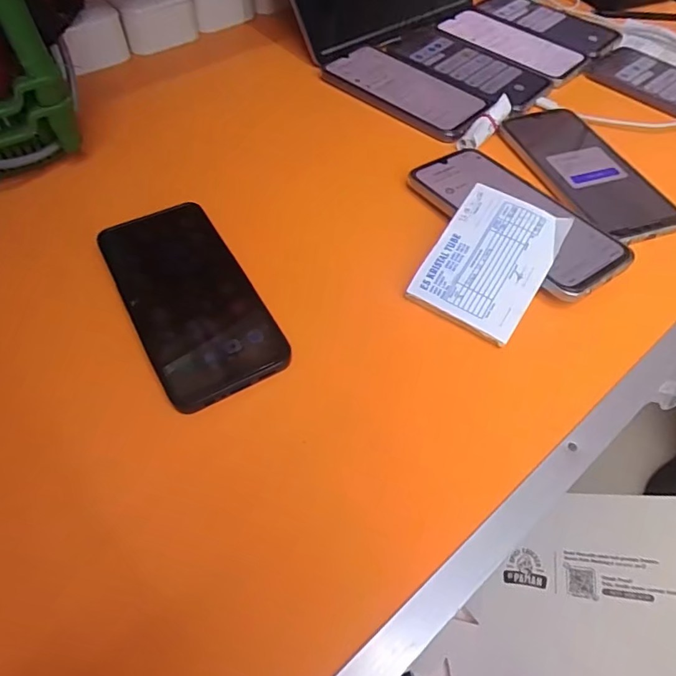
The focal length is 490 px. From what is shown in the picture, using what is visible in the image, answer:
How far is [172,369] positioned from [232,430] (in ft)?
0.167

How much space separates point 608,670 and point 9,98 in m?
0.620

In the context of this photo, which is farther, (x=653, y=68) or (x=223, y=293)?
(x=653, y=68)

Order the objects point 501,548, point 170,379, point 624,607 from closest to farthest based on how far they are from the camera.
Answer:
point 501,548 < point 170,379 < point 624,607

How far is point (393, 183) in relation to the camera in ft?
1.345

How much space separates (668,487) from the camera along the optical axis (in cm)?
112.0

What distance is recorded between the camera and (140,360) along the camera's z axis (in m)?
0.275

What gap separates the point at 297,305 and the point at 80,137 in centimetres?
25.0

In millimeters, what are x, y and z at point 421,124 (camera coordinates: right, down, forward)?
(78, -198, 454)

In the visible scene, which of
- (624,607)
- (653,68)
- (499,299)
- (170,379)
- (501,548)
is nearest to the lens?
(501,548)

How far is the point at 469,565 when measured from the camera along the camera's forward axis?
0.793 feet

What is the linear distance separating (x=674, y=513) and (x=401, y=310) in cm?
28.2

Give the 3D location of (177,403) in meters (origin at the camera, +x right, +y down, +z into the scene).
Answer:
(-0.092, 0.037, 0.279)

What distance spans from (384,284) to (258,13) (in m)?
0.423

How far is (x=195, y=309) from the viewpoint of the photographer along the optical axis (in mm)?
318

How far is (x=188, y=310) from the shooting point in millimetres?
315

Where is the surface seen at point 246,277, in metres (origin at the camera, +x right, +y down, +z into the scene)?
(-0.063, -0.041, 0.333)

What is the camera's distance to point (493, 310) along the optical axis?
0.323m

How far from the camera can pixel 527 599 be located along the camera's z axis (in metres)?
0.433

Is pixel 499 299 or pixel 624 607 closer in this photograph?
pixel 499 299

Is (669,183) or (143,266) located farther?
(669,183)

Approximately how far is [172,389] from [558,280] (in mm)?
261

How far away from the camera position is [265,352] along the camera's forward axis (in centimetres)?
30.6
